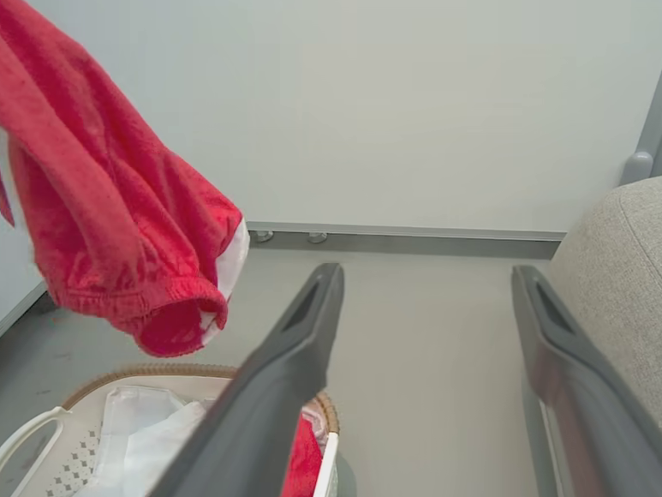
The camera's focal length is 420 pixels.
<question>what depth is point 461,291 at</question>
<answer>27.8 inches</answer>
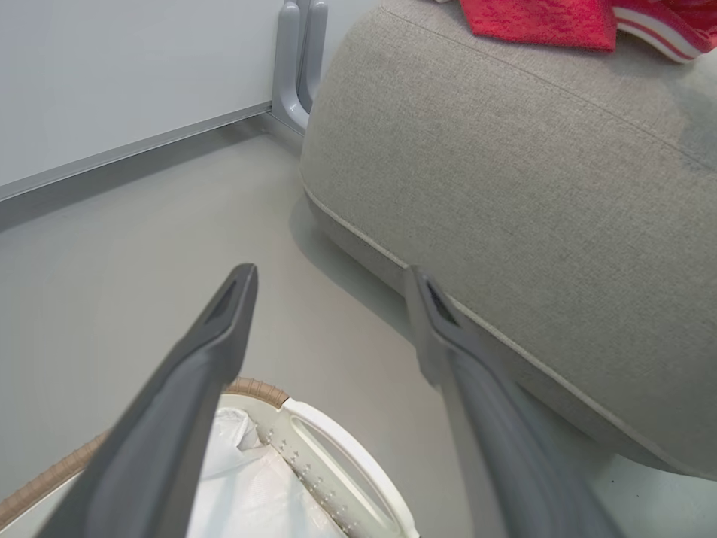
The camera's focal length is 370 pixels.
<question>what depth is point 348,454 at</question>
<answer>9.2 inches</answer>
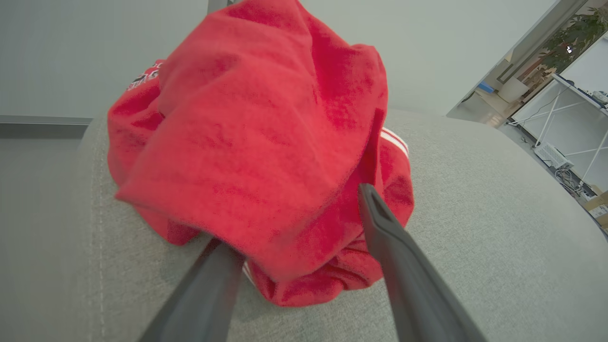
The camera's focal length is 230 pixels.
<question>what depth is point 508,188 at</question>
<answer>14.6 inches</answer>
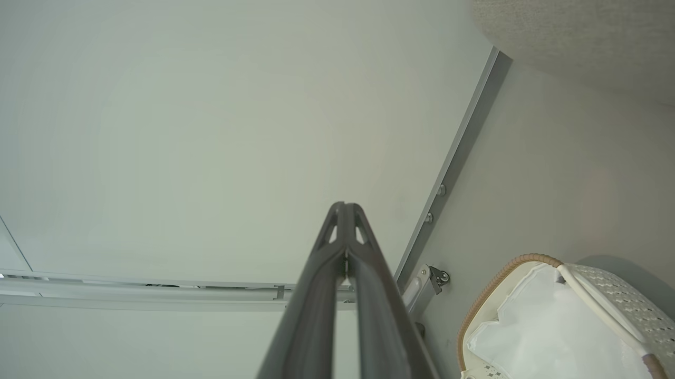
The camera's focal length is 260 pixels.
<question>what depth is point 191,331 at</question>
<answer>25.9 inches</answer>
